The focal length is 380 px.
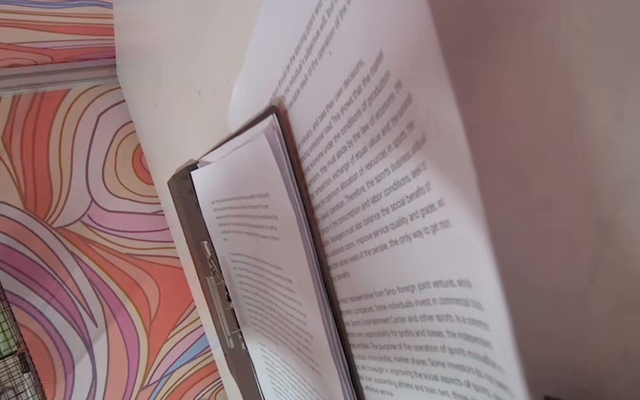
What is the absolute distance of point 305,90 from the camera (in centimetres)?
16.2

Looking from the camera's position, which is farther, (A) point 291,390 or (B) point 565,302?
(A) point 291,390

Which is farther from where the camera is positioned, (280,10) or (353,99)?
(280,10)

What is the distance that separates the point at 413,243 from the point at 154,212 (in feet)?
2.73

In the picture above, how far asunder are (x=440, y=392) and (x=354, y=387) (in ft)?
0.27

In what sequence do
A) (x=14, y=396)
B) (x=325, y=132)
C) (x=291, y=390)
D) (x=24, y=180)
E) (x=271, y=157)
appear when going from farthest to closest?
(x=24, y=180) → (x=14, y=396) → (x=291, y=390) → (x=271, y=157) → (x=325, y=132)

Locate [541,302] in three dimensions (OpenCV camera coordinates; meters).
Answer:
(0.055, 0.024, 0.086)

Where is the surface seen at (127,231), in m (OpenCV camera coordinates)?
(-0.389, 0.062, 0.842)

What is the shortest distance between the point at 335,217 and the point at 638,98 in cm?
12.3

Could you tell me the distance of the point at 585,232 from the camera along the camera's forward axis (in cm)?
7.2

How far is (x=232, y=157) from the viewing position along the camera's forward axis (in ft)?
0.90

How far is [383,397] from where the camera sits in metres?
0.18

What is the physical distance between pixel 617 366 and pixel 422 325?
0.07 m

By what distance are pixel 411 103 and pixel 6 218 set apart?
88.9cm

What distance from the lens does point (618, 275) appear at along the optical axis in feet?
0.23

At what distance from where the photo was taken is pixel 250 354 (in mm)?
409

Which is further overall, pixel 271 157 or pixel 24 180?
pixel 24 180

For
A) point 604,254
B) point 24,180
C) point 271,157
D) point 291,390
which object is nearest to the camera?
point 604,254

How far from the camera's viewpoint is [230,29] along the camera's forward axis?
0.22 meters

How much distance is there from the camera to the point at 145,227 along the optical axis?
856mm

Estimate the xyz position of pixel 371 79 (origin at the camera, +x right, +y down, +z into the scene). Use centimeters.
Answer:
(1.7, -3.7, 12.2)

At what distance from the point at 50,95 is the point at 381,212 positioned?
0.89 m

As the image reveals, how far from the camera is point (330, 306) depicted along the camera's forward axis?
20.4 centimetres
